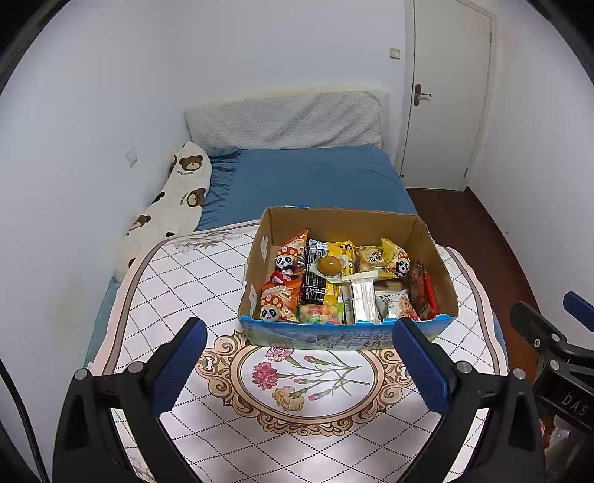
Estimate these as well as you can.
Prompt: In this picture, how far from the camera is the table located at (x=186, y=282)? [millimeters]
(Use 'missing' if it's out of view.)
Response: Relative to the camera, the table located at (x=186, y=282) sits at a depth of 431 millimeters.

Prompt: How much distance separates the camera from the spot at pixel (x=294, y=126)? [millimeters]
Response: The depth of the spot at pixel (x=294, y=126) is 1614 millimeters.

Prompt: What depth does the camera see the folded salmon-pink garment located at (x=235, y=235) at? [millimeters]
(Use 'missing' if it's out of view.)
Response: missing

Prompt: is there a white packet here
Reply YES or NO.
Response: YES.

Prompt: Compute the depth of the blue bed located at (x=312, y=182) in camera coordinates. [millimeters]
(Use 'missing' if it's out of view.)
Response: Judging by eye, the blue bed located at (x=312, y=182) is 1376 millimeters from the camera.

